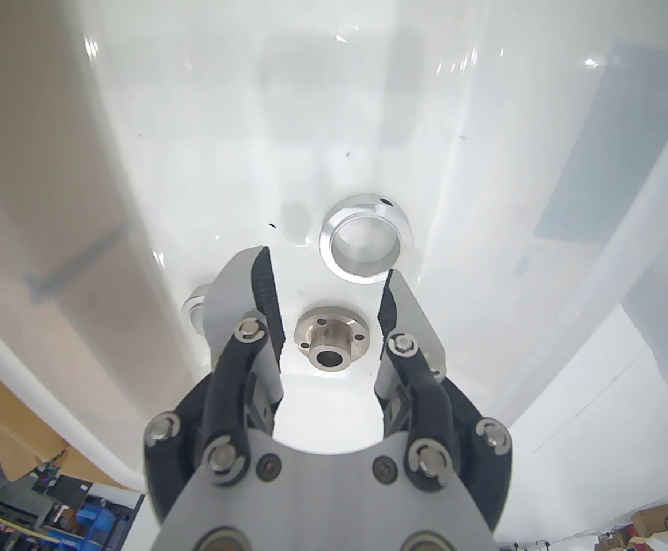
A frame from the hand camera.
**Which of the point at (80, 455) and the point at (214, 250) is at the front, depth-wise?**
point at (214, 250)

**What depth does the camera see the point at (538, 268) at? Give it in centimeters. Leave out the unit.**
16.4

**In this image, which is closer: the point at (82, 300) or the point at (362, 351)?**
point at (82, 300)

**For the log: distance between the point at (172, 308) and the point at (538, 268)? Give it in centimeters. Leave out the unit.**
25.0

**Check if the point at (172, 308) is closer to camera than the point at (283, 423). Answer yes or no.**
yes

**I want to know how far the point at (82, 300) is from the point at (283, 423). Give it in centimeters. Leave out the unit.**
23.1

